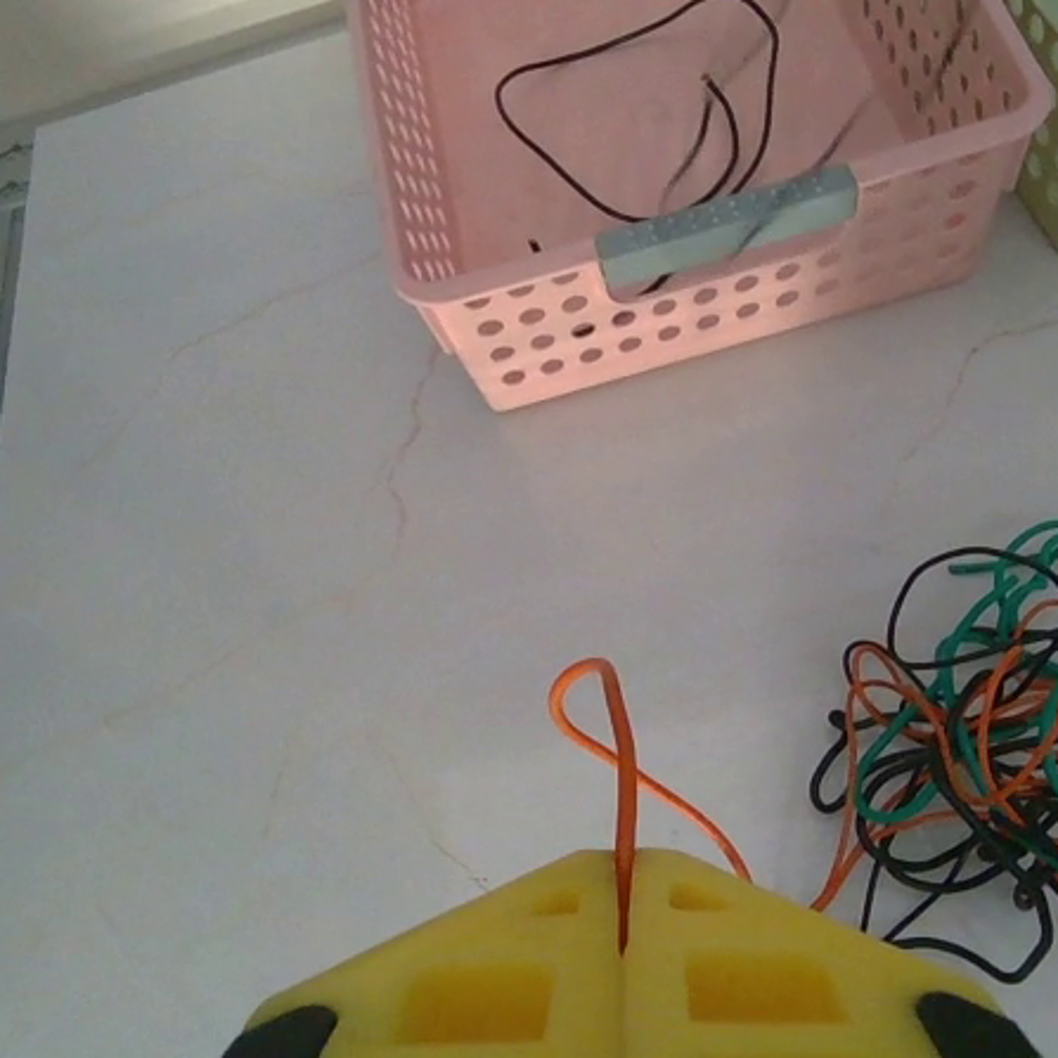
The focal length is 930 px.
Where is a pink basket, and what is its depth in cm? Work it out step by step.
Position in the image: (512, 266)
Edges: (382, 198), (1000, 198)
Span in pixels = 1000 - 382 = 618 px
Real span ~ 20.4 cm
Depth = focal length * real span / span in pixels = 930 * 20.4 / 618 = 30.7 cm
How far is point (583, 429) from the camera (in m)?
0.35
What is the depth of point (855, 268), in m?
0.32
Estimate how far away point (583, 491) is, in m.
0.34
